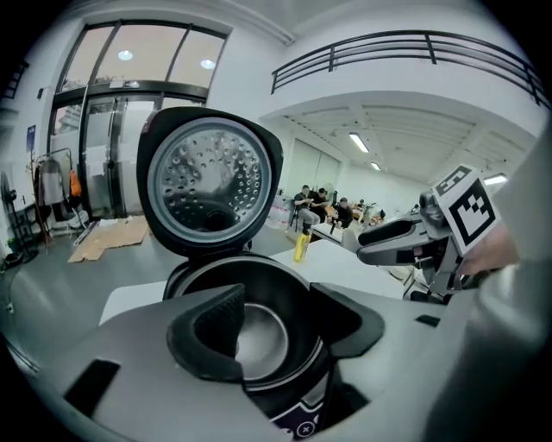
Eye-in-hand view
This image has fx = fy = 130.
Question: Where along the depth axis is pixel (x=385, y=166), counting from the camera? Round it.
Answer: 4.0 m

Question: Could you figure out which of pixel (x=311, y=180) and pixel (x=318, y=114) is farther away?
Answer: pixel (x=311, y=180)

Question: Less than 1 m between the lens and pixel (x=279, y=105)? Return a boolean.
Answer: false

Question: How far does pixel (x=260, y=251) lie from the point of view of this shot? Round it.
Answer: 2.0 m

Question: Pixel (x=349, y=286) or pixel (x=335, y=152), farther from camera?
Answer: pixel (x=335, y=152)

